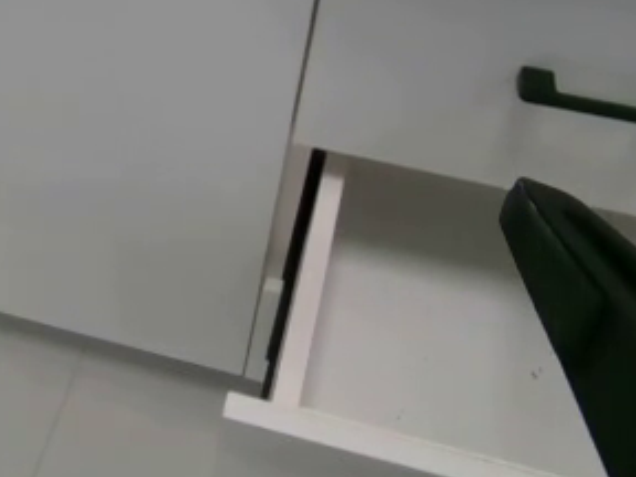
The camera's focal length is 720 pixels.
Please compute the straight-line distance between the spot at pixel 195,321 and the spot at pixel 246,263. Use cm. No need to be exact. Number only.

14

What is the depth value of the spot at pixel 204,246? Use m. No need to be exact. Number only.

0.67

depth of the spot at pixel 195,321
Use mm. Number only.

792

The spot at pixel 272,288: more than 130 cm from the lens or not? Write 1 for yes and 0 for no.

0

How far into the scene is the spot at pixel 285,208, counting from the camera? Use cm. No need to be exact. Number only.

61

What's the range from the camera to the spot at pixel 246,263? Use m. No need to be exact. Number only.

0.68

